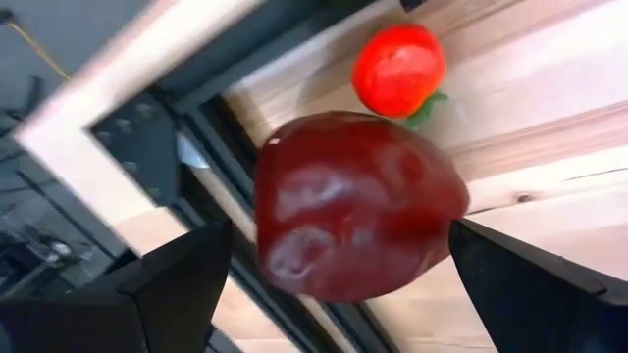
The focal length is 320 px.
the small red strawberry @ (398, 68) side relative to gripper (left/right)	Right
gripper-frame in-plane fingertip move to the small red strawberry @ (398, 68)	2 cm to the right / 5 cm up
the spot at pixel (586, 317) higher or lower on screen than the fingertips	Lower
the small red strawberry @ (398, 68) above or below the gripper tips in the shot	Above
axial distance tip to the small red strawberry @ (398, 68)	2 cm
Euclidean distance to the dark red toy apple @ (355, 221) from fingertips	1 cm
